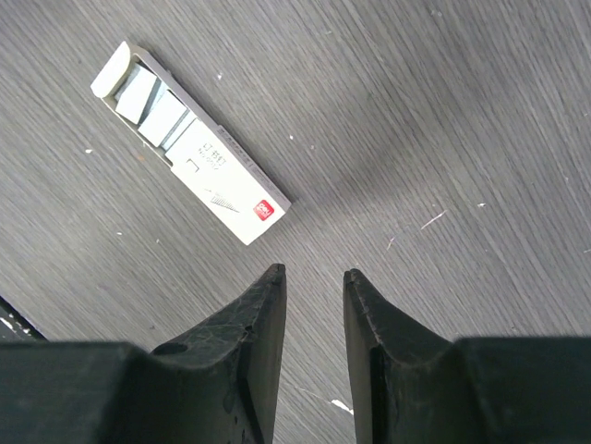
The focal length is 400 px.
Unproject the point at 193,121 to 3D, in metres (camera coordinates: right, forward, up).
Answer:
(-0.048, 0.192, 0.047)

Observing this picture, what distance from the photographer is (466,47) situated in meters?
0.172

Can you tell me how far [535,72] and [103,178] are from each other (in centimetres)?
22.5

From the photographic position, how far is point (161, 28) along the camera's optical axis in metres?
0.192

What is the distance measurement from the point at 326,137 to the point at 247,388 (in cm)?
14.8

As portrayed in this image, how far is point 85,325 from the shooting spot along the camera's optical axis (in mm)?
275

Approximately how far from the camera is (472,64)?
0.174m

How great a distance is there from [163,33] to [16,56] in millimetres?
81

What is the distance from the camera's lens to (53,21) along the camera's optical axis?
200mm

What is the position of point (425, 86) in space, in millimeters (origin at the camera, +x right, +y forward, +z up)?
(60, 181, 62)

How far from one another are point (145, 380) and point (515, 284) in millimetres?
222

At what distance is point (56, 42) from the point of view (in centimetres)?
20.3

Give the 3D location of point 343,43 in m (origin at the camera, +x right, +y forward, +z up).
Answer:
(0.022, 0.180, 0.081)

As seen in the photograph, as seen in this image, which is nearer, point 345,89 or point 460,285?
point 345,89

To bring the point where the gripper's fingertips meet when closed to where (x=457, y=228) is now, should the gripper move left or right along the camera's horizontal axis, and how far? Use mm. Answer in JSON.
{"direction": "right", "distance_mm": 79}

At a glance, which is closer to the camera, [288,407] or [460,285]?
[460,285]

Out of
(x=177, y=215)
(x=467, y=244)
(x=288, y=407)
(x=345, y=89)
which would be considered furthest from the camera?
(x=288, y=407)

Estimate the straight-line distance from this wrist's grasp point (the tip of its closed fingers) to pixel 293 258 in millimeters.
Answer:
80

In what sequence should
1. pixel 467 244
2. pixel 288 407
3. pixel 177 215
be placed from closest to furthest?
pixel 467 244, pixel 177 215, pixel 288 407

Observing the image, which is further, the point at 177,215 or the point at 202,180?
the point at 177,215

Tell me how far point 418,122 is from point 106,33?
15.6cm

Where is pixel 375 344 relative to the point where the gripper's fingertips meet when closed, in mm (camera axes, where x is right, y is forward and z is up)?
(8, -74, -3)

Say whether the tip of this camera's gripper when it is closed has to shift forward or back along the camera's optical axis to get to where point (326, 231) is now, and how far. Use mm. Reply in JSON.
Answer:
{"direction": "forward", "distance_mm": 70}

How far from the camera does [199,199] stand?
0.675ft

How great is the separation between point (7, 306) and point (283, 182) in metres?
0.215

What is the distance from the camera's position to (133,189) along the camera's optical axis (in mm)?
228

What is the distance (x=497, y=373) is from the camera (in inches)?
1.23
